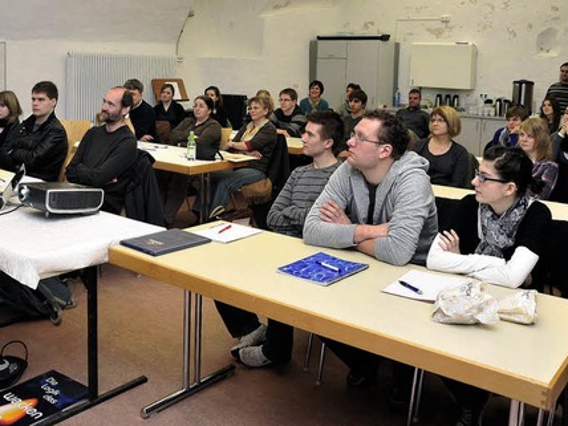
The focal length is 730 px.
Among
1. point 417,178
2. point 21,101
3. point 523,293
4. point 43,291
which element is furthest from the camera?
point 21,101

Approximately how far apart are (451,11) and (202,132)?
4.99m

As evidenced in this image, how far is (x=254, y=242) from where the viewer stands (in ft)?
9.53

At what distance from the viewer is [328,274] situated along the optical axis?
247cm

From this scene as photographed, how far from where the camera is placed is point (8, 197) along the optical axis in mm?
3394

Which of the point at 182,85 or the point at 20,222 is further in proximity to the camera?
the point at 182,85

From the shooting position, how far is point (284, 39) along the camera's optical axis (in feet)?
35.3

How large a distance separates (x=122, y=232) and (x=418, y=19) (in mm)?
8092

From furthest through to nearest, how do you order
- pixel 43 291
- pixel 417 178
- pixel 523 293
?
pixel 43 291, pixel 417 178, pixel 523 293

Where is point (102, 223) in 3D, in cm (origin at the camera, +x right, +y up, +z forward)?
(-78, -5, 310)

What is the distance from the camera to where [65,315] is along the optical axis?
3.97 m

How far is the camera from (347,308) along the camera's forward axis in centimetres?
216

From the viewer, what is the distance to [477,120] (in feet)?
31.1

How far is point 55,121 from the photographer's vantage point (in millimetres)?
4902

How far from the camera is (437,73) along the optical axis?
991 centimetres

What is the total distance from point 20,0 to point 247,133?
3.01 meters

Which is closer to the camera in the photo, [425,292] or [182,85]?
[425,292]

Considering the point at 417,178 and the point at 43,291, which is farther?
the point at 43,291

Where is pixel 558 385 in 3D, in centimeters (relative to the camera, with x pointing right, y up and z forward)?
(66, -42, 177)

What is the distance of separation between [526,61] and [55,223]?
777 cm

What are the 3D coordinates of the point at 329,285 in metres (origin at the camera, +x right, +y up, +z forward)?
(0.15, -0.24, 2.38)

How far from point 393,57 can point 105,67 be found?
4078mm

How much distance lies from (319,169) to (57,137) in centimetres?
209
